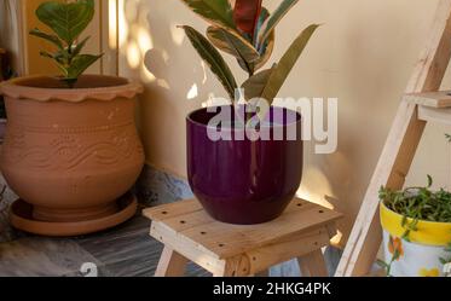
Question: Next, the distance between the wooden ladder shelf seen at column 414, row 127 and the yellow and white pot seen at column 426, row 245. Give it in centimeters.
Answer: Roughly 19.5 cm.

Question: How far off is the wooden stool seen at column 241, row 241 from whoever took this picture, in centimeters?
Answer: The camera is 168.3 cm from the wooden stool seen at column 241, row 241.

